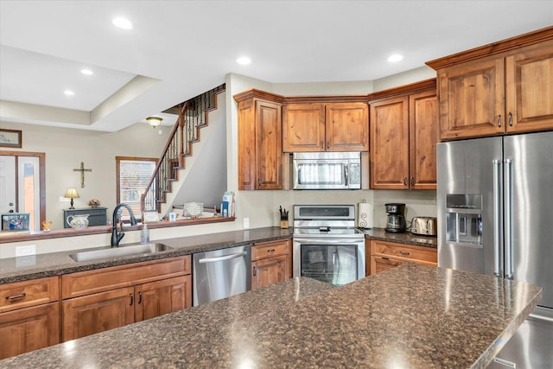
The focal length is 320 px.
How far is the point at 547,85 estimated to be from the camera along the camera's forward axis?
223cm

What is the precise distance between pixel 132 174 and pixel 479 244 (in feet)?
24.1

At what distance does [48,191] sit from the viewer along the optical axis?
6.60 m

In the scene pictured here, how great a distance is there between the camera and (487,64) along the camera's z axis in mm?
2482

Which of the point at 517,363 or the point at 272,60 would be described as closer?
the point at 517,363

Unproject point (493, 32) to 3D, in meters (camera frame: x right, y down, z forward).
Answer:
(1.77, -1.24, 2.62)

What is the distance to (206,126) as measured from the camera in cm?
472

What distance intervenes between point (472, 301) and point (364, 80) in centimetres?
323

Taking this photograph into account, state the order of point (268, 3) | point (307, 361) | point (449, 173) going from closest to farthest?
point (307, 361) < point (268, 3) < point (449, 173)

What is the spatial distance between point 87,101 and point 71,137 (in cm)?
182

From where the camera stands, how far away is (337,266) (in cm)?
329

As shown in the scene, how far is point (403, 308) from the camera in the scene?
102 cm

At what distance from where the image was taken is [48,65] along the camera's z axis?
151 inches

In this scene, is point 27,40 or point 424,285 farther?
point 27,40

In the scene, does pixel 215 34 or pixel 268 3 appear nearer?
pixel 268 3

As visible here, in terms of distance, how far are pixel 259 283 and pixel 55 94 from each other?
15.0 ft

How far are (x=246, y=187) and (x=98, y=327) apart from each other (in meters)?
1.85

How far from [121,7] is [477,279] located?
2690mm

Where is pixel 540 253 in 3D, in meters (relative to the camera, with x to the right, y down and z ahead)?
(1.80, 0.47, 2.19)

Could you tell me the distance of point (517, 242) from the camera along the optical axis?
2285 millimetres

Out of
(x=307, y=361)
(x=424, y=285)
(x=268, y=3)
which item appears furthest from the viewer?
(x=268, y=3)

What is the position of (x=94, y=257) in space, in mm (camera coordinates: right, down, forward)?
(-1495, 604, 2639)

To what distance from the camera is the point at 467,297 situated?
1.11 m
